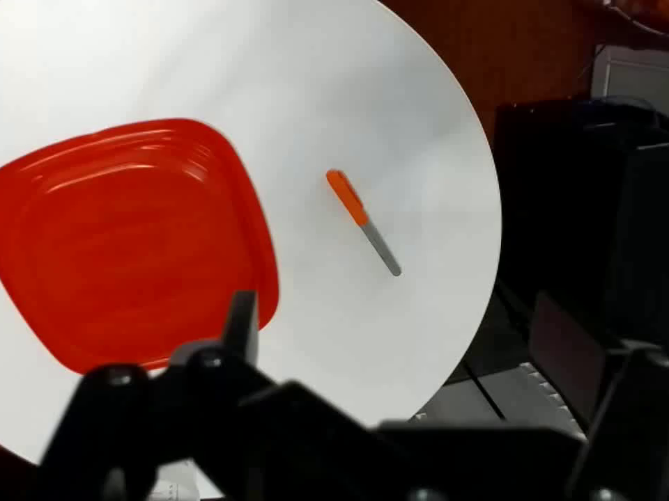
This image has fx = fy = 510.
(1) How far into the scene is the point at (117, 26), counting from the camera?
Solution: 39.9 centimetres
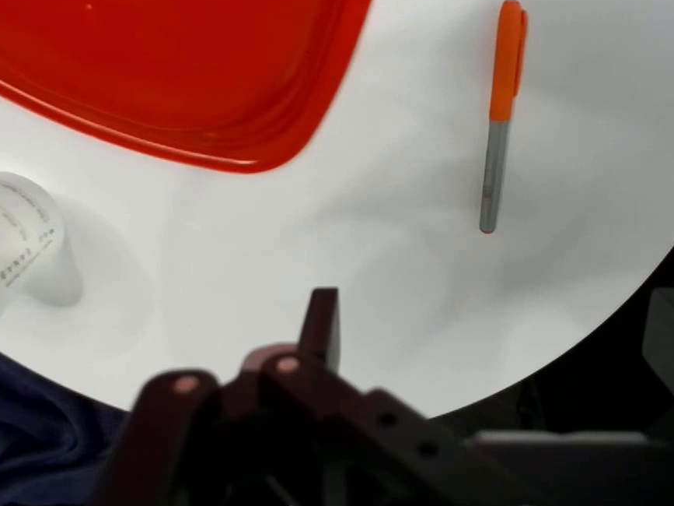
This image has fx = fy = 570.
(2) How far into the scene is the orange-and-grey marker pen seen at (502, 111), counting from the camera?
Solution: 32.5 centimetres
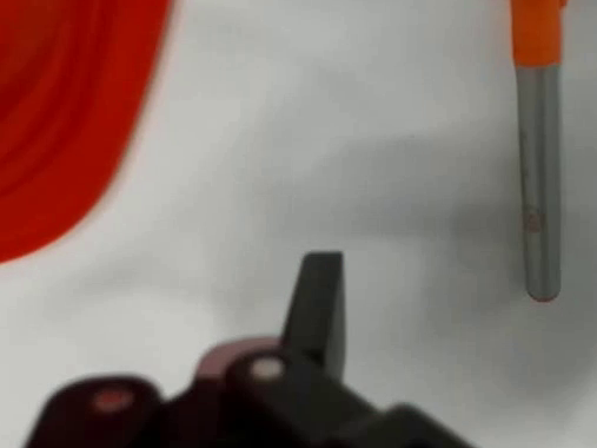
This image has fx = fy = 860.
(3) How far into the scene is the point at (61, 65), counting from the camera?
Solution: 21.9 centimetres
